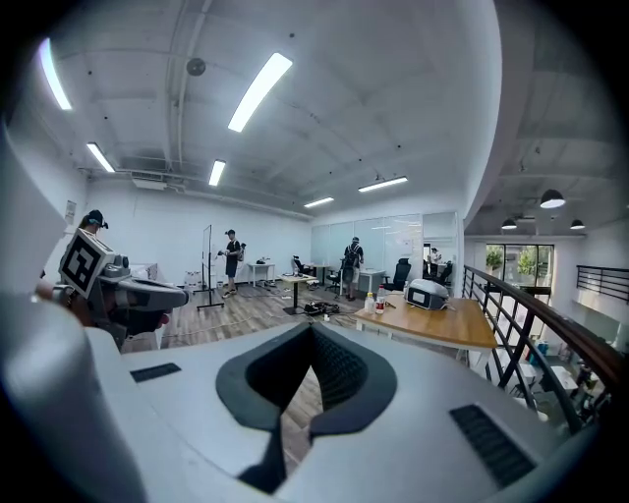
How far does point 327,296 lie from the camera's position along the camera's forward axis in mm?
4140

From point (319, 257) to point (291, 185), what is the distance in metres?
3.139

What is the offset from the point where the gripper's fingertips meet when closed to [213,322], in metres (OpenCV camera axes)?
(-1.686, 1.193, 2.012)

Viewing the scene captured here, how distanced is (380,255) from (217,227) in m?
5.291

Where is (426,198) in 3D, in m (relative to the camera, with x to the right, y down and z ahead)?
(3.125, -1.413, 3.385)

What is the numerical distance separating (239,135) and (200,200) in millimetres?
2586

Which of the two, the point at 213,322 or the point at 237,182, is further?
the point at 237,182

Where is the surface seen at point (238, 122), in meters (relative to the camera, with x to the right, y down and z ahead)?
(-0.949, -1.637, 1.426)

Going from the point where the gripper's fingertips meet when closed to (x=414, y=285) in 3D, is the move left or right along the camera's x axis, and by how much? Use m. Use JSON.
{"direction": "right", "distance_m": 0.968}

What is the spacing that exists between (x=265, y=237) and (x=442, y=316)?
541.5cm

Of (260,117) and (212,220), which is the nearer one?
(260,117)

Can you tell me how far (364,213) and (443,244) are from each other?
2.797 metres

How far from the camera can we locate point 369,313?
43.86 inches

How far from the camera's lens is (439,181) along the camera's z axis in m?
3.035

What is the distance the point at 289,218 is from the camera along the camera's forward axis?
6118 millimetres

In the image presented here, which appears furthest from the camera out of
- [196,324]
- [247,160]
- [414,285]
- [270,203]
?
[270,203]

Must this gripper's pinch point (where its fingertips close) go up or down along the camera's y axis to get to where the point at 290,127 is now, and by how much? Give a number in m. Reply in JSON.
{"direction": "up", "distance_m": 2.620}

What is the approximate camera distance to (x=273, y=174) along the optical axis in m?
4.347

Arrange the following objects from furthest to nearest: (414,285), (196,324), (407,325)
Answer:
(196,324)
(414,285)
(407,325)

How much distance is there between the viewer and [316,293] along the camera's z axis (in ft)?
14.479

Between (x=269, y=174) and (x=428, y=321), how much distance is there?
5.142 m

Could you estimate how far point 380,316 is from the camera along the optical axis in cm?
105.2

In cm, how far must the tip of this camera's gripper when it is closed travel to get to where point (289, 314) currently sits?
298.9

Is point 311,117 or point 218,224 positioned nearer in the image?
point 311,117

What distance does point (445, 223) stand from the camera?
11.571ft

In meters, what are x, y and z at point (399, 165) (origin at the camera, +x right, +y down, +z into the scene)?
(2.354, -2.296, 3.363)

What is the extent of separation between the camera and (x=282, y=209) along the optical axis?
18.002ft
